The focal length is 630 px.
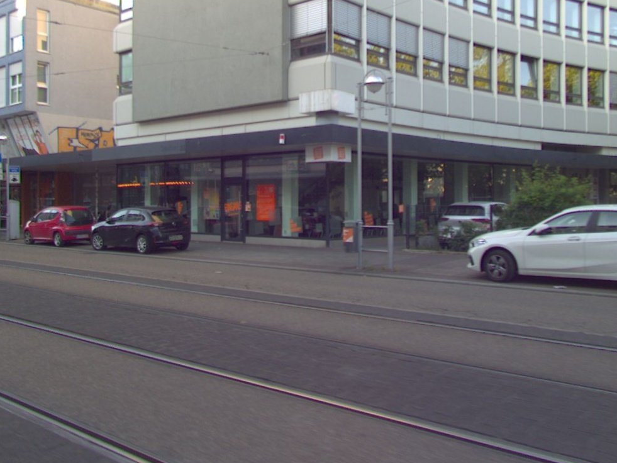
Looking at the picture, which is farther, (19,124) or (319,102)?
(19,124)

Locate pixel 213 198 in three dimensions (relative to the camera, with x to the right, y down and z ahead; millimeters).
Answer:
(-3672, -1235, 24054)

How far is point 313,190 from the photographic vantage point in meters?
29.6

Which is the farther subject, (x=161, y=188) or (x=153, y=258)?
(x=161, y=188)

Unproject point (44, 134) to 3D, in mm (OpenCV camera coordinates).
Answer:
(-14416, -5103, 33408)

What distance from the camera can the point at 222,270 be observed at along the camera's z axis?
15.3 m

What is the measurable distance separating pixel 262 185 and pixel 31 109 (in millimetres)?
14623

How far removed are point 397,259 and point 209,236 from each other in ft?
30.2

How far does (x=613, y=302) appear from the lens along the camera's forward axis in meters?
10.2

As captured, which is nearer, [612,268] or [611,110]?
[612,268]

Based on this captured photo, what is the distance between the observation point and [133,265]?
16476 millimetres

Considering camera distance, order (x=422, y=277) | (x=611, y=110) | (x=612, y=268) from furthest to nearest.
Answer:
(x=611, y=110) → (x=422, y=277) → (x=612, y=268)

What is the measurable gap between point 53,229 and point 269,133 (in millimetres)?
8712

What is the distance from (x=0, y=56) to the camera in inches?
1354

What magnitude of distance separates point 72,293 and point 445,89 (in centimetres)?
1901

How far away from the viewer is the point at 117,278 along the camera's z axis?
39.7ft

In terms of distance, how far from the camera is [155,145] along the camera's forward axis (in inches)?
1025

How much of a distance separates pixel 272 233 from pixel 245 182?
470 centimetres

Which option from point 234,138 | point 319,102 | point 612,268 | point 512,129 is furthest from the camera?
point 512,129

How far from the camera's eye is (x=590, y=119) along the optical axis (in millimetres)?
31680

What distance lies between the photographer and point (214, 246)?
22.2 meters

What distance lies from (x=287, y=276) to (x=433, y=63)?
48.5 ft

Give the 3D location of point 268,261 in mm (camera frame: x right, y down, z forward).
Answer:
(-1120, 794, 17480)
